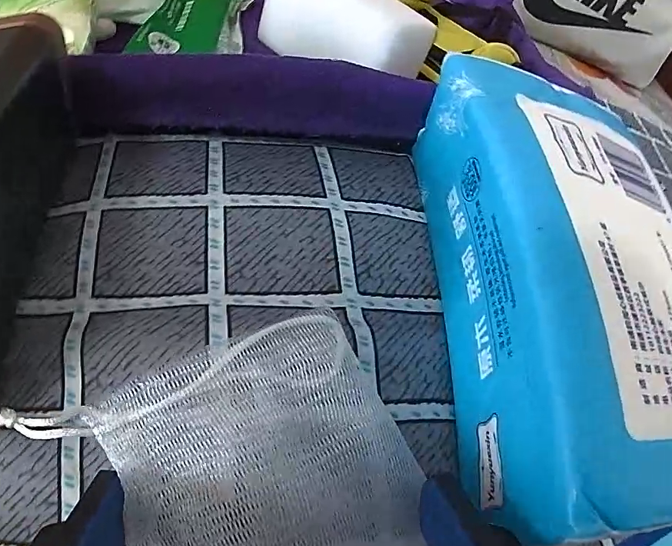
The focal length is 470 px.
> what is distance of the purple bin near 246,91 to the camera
The depth is 165mm.
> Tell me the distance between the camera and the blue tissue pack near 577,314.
99mm.
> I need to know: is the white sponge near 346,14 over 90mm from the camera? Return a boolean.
true
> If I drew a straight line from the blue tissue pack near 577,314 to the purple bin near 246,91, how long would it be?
roughly 133mm
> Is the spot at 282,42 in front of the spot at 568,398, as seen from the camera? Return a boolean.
false
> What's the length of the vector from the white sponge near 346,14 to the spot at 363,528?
Estimated: 190mm.
